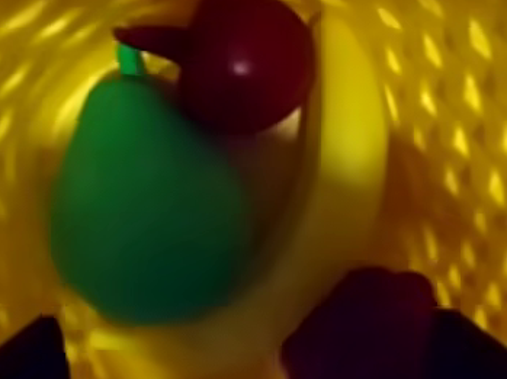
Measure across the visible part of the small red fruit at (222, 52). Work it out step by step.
Actual size ~ 4.1 cm
Endpoints: (178, 95), (279, 0)
Size in pixels = sqrt((279 - 178)**2 + (95 - 0)**2) = 139 px
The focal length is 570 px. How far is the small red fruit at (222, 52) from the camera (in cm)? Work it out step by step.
Distance = focal length * actual size / size in pixels = 570 * 4.1 / 139 = 16.8 cm
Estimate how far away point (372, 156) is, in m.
0.181
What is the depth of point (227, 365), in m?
0.196
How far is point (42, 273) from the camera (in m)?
0.183
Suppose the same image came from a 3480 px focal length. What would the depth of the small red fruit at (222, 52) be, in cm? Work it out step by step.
Distance = focal length * actual size / size in pixels = 3480 * 4.1 / 139 = 102.6 cm
